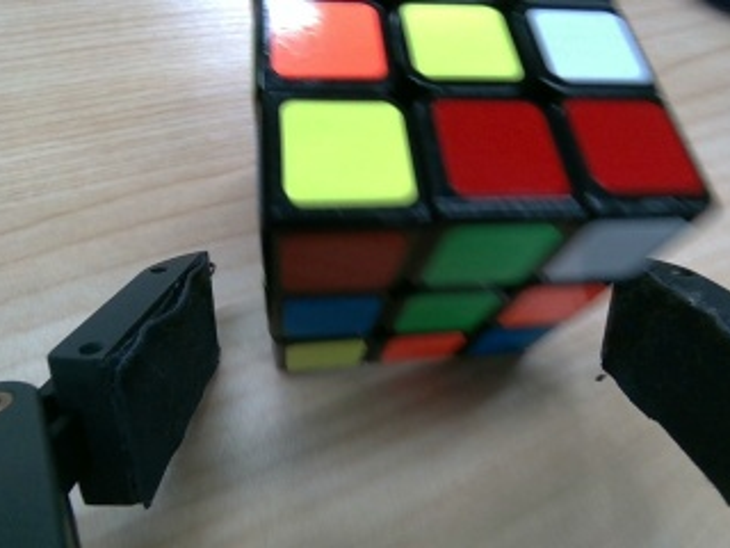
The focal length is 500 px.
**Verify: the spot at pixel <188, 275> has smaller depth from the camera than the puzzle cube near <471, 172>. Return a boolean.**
False

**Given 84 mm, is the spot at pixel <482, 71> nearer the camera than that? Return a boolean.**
True

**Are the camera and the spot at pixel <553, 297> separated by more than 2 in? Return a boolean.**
True

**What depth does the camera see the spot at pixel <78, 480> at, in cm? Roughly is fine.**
About 6 cm.

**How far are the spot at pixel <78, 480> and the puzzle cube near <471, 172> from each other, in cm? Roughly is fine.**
About 6 cm.

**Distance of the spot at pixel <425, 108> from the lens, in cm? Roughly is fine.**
About 6 cm.

